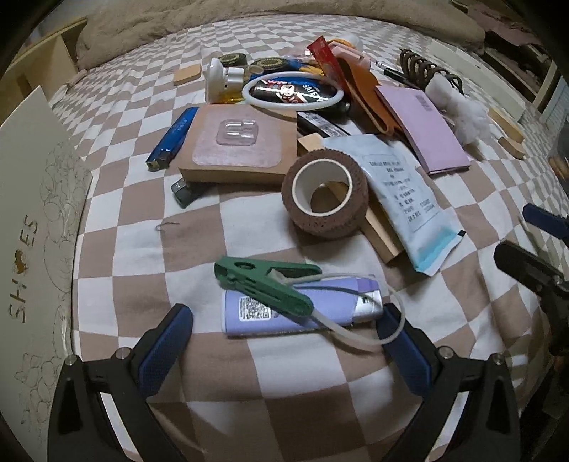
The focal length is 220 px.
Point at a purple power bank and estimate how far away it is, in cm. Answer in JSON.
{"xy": [245, 316], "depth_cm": 9.2}
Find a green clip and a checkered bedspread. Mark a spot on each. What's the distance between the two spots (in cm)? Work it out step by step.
Green clip: pixel (244, 275), depth: about 9.5 cm
Checkered bedspread: pixel (287, 398), depth: about 8.1 cm
Difference in the image plane: about 5.9 cm
Depth difference = 9.5 - 8.1 = 1.4 cm
Straight-line distance = sqrt(difference in the image plane^2 + depth difference^2) = sqrt(5.9^2 + 1.4^2) = 6.1 cm
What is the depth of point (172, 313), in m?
0.090
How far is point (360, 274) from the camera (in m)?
0.102
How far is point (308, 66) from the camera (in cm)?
19.7
